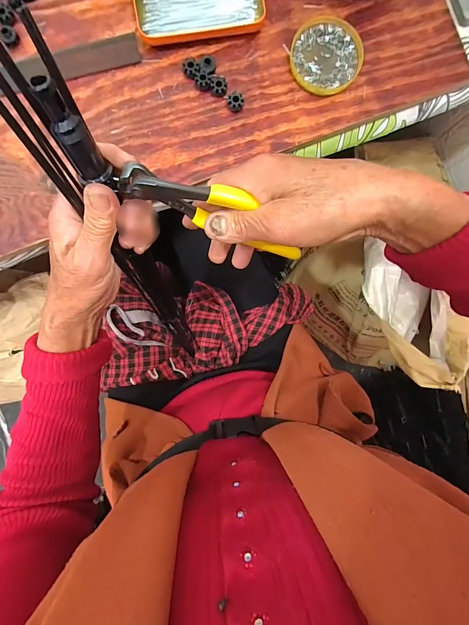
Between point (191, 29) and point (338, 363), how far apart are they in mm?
1040

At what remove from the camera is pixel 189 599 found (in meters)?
0.17

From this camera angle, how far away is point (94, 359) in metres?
0.29

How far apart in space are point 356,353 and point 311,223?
35.72 inches

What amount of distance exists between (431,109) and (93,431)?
1.861 ft

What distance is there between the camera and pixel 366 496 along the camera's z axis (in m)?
0.18

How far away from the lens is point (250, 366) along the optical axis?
502 mm

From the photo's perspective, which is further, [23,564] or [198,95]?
[198,95]

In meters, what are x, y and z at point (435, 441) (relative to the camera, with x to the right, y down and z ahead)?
(0.566, 0.363, 0.914)

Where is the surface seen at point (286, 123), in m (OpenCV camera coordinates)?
(0.063, -0.227, 0.385)

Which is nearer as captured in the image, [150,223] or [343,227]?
[343,227]

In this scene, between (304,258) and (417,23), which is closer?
(417,23)

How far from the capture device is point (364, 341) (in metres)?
0.91

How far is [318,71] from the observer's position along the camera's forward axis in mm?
382

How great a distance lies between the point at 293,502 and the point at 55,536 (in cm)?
19.9

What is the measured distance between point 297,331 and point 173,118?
1.118ft

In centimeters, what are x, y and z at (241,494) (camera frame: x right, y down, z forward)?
(0.5, 12.9, 22.9)

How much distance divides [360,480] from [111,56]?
0.48 m

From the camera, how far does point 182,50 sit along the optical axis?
0.37 meters

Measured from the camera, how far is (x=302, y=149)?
0.41m

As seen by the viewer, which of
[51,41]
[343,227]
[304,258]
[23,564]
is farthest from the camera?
[304,258]

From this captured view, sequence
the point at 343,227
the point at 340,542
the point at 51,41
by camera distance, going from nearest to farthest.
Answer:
the point at 340,542
the point at 343,227
the point at 51,41

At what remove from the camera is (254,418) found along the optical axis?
0.37m
